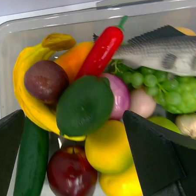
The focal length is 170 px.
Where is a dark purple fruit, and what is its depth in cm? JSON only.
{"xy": [45, 81], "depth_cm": 21.6}
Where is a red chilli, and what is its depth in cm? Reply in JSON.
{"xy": [100, 53], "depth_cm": 23.3}
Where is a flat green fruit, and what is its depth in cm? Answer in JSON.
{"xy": [84, 105], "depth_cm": 19.4}
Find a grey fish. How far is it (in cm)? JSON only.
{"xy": [172, 53], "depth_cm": 21.6}
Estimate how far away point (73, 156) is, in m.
0.251
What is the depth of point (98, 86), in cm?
20.3
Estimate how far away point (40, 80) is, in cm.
21.5
